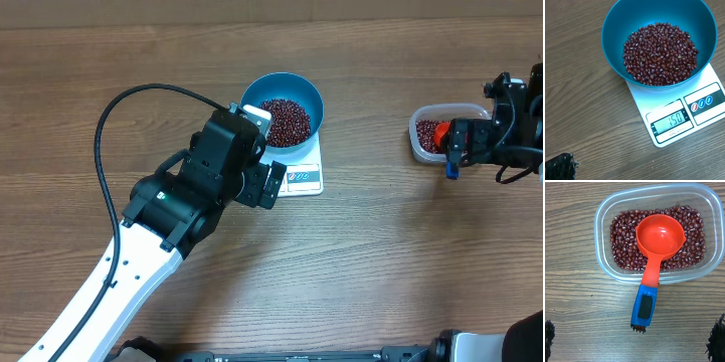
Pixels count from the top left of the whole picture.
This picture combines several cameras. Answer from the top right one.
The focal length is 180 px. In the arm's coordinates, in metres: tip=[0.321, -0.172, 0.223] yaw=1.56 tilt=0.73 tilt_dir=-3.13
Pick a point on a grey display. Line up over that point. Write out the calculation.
Grey display: pixel (671, 120)
Going straight down, the gripper lands at: (664, 154)
Error right in the picture ~ 0.012 m
Error up in the picture ~ 0.057 m
Picture right, in the arm's axes = (cos(yaw), sin(yaw)) = (cos(1.56), sin(1.56)) = (0.011, 1.000)
Picture up, in the arm's axes = (-sin(yaw), cos(yaw)) = (-1.000, 0.011)
Move = error right * picture right + error up * picture up = 0.012 * (0.011, 1.000) + 0.057 * (-1.000, 0.011) = (-0.057, 0.013) m
New position = tip + move = (0.321, -0.172) + (-0.057, 0.013) = (0.264, -0.159) m
Length of the move = sqrt((-0.057)**2 + 0.013**2) = 0.058 m
Already lined up (within 0.02 m)? 0.058 >= 0.02, so no
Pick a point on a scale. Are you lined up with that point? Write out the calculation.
Scale: pixel (649, 103)
Going straight down, the gripper lands at: (664, 154)
Error right in the picture ~ -0.026 m
Error up in the picture ~ 0.086 m
Picture right, in the arm's axes = (cos(yaw), sin(yaw)) = (cos(1.56), sin(1.56)) = (0.011, 1.000)
Picture up, in the arm's axes = (-sin(yaw), cos(yaw)) = (-1.000, 0.011)
Move = error right * picture right + error up * picture up = -0.026 * (0.011, 1.000) + 0.086 * (-1.000, 0.011) = (-0.086, -0.025) m
New position = tip + move = (0.321, -0.172) + (-0.086, -0.025) = (0.235, -0.197) m
Length of the move = sqrt((-0.086)**2 + (-0.025)**2) = 0.090 m
Lined up (within 0.02 m)? 0.090 >= 0.02, so no
